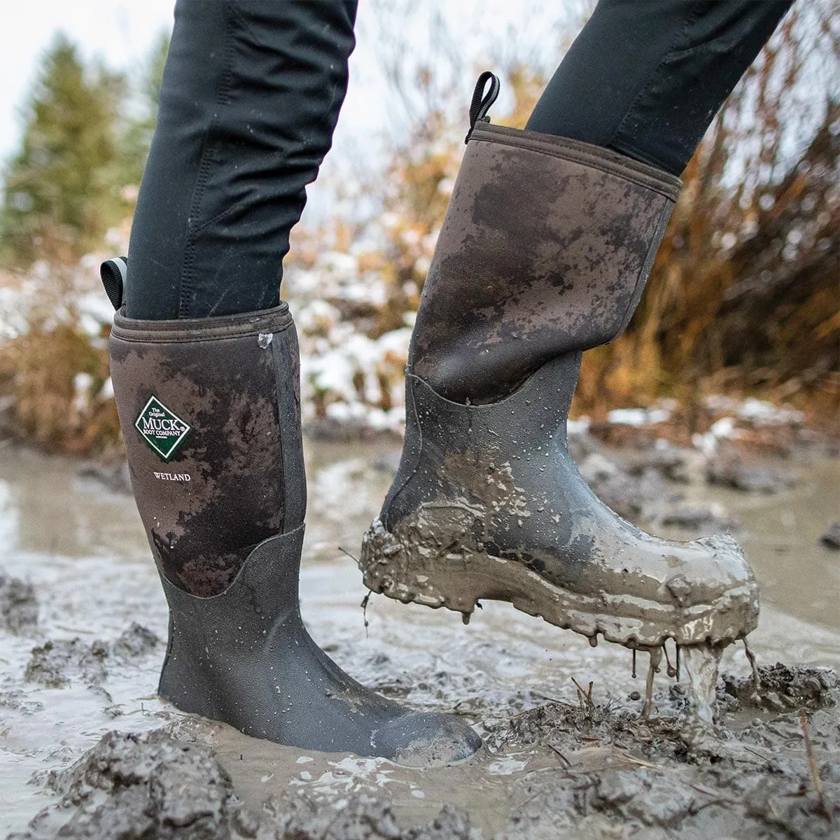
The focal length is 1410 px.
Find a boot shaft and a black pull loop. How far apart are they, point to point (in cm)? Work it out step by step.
Boot shaft: pixel (211, 437), depth ≈ 109.8 cm
Black pull loop: pixel (483, 99), depth ≈ 116.2 cm
Offset across the image ≈ 35.1 cm
Depth offset = 116.2 - 109.8 = 6.4 cm
Total distance = sqrt(offset across the image^2 + depth offset^2) = sqrt(35.1^2 + 6.4^2) = 35.7 cm
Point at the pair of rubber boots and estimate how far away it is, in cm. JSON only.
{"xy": [451, 475], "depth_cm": 116.4}
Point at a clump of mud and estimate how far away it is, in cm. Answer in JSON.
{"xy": [85, 659], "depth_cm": 132.2}
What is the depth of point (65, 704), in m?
1.22
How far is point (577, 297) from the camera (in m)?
1.13
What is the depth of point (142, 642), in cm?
138.0
